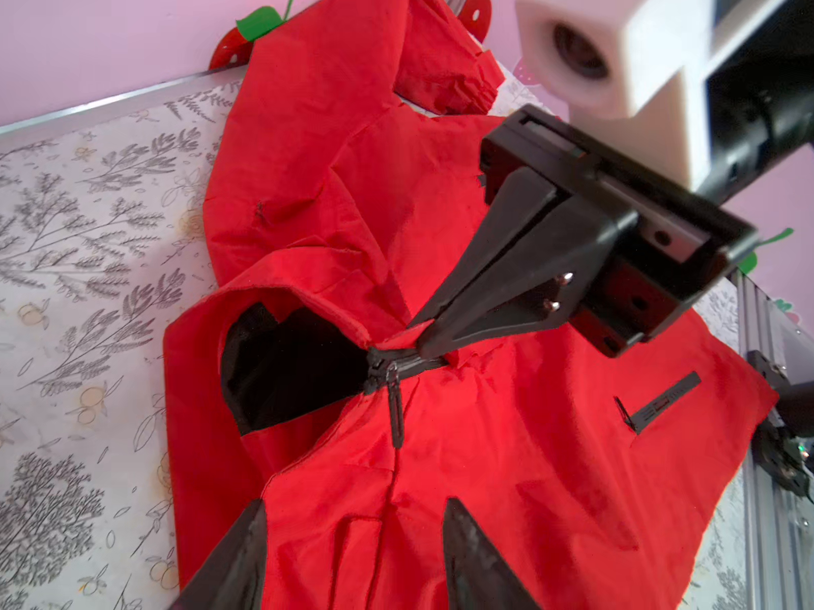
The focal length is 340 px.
In this wrist-cam shot, is the zipper slider @ (394, 388) on the left or the right side of the fingers?
[A] left
[B] right
-> [B]
In gripper-forward terms, how far away is the zipper slider @ (394, 388) from the tips?
[A] 55 mm
[B] 164 mm
[C] 95 mm
-> [A]
